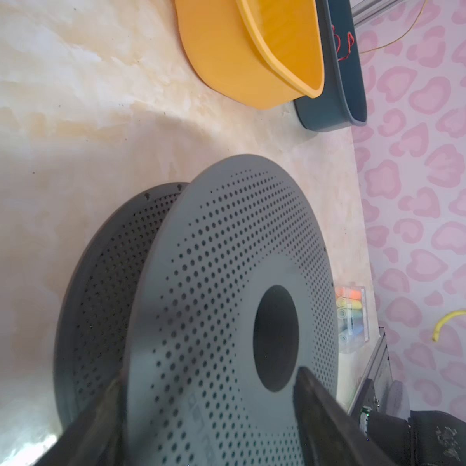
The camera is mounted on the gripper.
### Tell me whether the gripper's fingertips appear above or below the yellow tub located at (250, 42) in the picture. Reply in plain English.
In the picture, the gripper's fingertips are below the yellow tub located at (250, 42).

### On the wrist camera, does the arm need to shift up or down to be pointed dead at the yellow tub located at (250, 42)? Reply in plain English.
Up, as the camera sees it.

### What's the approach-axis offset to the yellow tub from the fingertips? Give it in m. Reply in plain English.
About 0.150 meters, forward only.

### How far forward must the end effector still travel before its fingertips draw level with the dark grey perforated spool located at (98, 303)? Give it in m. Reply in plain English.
0.048 meters in the pointing direction.

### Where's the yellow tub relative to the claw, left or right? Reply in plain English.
From what I can see, right.

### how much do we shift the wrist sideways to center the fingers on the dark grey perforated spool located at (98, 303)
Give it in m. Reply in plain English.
For the dark grey perforated spool located at (98, 303): 0.059 meters left.

